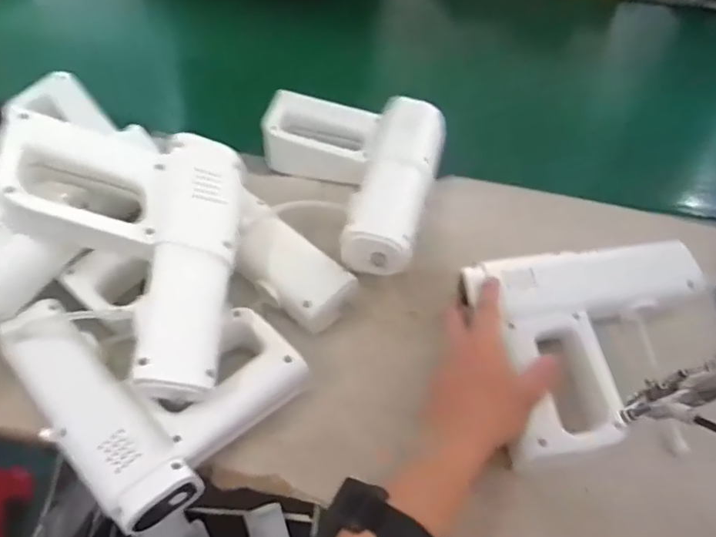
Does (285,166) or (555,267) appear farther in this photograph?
(285,166)

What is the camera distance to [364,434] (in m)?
0.487

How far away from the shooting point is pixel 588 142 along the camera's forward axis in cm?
109.3

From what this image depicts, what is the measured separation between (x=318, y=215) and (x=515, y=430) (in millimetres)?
259

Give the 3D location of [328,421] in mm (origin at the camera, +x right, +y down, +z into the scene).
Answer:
(-27, 131, 487)

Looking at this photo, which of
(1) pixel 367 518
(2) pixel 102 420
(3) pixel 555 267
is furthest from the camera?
(3) pixel 555 267

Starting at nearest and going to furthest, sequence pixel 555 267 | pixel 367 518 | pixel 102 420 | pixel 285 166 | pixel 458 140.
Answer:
pixel 367 518 → pixel 102 420 → pixel 555 267 → pixel 285 166 → pixel 458 140

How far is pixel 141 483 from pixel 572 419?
1.170ft

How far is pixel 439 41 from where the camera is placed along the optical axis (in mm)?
1109

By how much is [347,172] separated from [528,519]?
36.9 centimetres

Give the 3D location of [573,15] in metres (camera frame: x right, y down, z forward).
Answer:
(0.347, -0.408, 0.991)

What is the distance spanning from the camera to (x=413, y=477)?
1.575 feet

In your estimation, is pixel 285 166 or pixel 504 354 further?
pixel 285 166

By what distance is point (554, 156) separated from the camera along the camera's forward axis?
3.736 feet

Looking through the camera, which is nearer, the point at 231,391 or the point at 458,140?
the point at 231,391

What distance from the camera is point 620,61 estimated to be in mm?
989

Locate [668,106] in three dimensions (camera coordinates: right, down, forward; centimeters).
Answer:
(50.0, -25.9, 98.8)

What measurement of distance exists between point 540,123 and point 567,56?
0.417ft

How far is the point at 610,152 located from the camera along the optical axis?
3.528 feet

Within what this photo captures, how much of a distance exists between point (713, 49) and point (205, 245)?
0.853 metres

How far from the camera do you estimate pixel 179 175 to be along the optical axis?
1.549 feet

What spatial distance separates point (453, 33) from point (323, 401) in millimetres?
836

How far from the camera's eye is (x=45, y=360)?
0.446 metres
